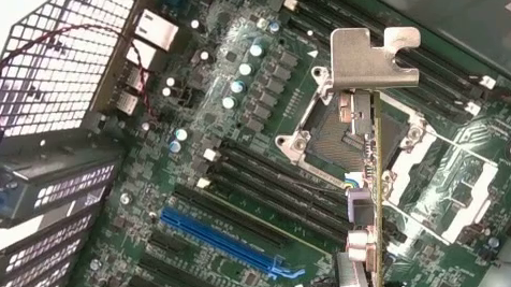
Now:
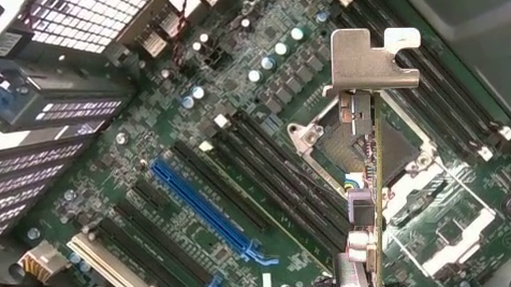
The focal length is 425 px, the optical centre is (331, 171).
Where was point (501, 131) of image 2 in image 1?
[482, 82]
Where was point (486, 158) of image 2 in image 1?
[475, 112]
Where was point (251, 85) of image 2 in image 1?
[229, 112]
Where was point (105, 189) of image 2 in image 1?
[126, 250]
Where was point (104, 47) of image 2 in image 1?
[81, 120]
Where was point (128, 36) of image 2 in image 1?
[100, 102]
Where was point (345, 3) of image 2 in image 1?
[291, 7]
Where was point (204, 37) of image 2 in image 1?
[170, 81]
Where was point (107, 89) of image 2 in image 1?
[96, 158]
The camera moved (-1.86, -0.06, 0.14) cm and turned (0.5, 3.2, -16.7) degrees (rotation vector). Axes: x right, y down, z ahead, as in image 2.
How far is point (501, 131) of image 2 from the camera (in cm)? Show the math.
In image 1: (482, 82)
Lens distortion: small
Without the rotation = (482, 82) rotated by (-0.5, -3.2, 16.7) degrees = (474, 130)
Parallax in x = 474 − 501 = -27 px
Pixels from centre = 474 − 331 = 143 px
Depth = (focal length × move right − pixels from centre × move ahead) / parallax = (425 × (-1.86) − 143 × 0.14) / (-27) = (-790.5 − 20.02) / (-27) = -810.52 / (-27) = 30.0 cm
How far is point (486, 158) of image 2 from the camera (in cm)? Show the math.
In image 1: (475, 112)
Lens distortion: small
Without the rotation = (475, 112) rotated by (-0.5, -3.2, 16.7) degrees = (459, 156)
Parallax in x = 459 − 486 = -27 px
Pixels from centre = 459 − 331 = 128 px
Depth = (focal length × move right − pixels from centre × move ahead) / parallax = (425 × (-1.86) − 128 × 0.14) / (-27) = (-790.5 − 17.92) / (-27) = -808.42 / (-27) = 29.9 cm
